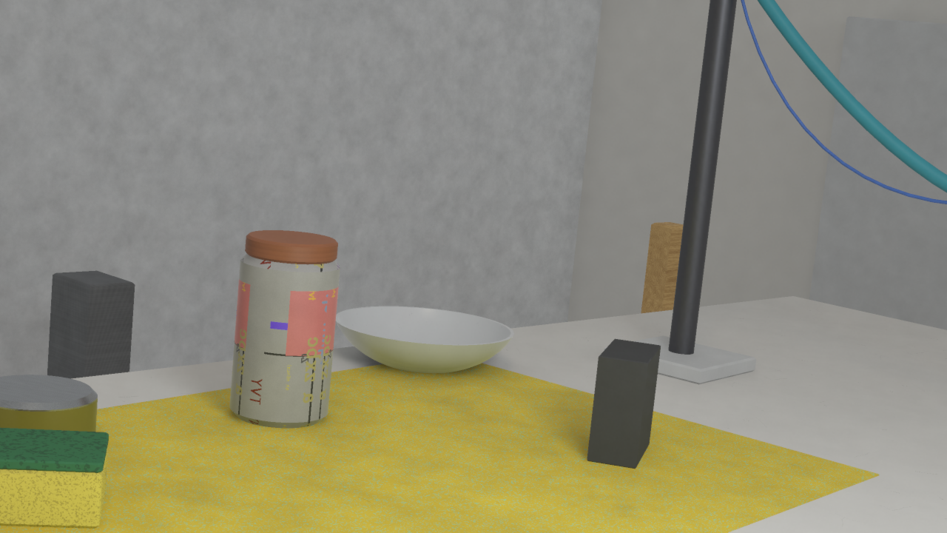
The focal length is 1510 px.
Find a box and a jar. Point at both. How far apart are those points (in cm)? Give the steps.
Box: pixel (624, 403), depth ~ 111.9 cm
Jar: pixel (285, 329), depth ~ 112.2 cm
Offset across the image ~ 25.7 cm
Depth offset = 112.2 - 111.9 = 0.3 cm
Distance = sqrt(offset across the image**2 + depth offset**2) = sqrt(25.7**2 + 0.3**2) = 25.7 cm
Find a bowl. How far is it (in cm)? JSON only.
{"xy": [423, 332], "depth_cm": 146.4}
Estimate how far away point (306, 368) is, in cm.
113.4
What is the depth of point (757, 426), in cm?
129.5
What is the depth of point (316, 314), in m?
1.130
